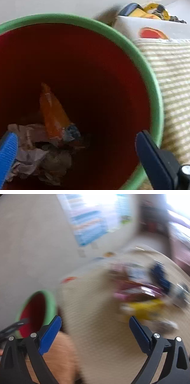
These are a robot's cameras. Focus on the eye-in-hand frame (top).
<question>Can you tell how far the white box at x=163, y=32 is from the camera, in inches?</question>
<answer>12.8 inches.</answer>
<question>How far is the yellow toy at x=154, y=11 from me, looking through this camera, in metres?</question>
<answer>0.819 metres.</answer>
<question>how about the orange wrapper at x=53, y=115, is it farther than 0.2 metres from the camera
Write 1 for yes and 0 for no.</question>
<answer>1</answer>
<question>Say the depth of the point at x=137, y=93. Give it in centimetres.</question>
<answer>22.9 centimetres.</answer>
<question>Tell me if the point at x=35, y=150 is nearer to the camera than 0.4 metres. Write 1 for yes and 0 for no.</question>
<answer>1</answer>
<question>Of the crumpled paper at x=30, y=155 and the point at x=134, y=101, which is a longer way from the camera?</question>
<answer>The crumpled paper at x=30, y=155.</answer>
